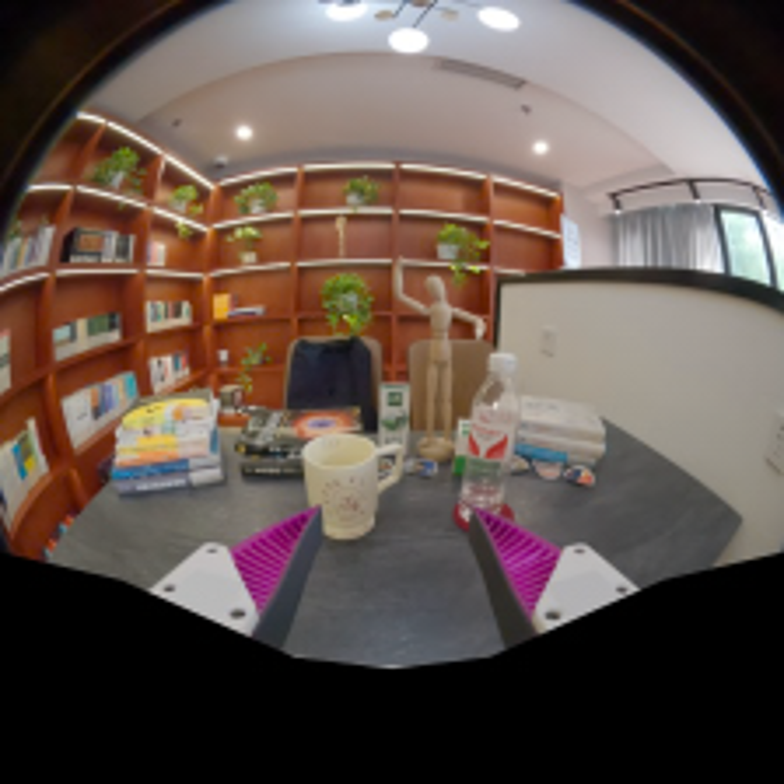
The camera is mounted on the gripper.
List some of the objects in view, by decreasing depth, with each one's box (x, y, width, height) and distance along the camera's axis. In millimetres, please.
green potted plant: [234, 343, 39, 53], 2435 mm
green potted plant: [322, 273, 52, 63], 2267 mm
green potted plant: [438, 224, 52, 63], 2186 mm
wooden bookshelf: [0, 116, 564, 444], 2144 mm
green potted plant: [228, 224, 34, 42], 2066 mm
green potted plant: [343, 175, 35, 35], 2042 mm
green potted plant: [234, 182, 42, 32], 1939 mm
chair: [406, 340, 88, 90], 1221 mm
chair: [284, 336, 98, 94], 1121 mm
wooden mannequin: [392, 262, 94, 200], 539 mm
green white box: [378, 382, 32, 73], 535 mm
book: [518, 396, 88, 48], 528 mm
red coaster: [452, 500, 62, 32], 390 mm
clear plastic bottle: [458, 354, 60, 164], 324 mm
white mug: [301, 434, 101, 105], 316 mm

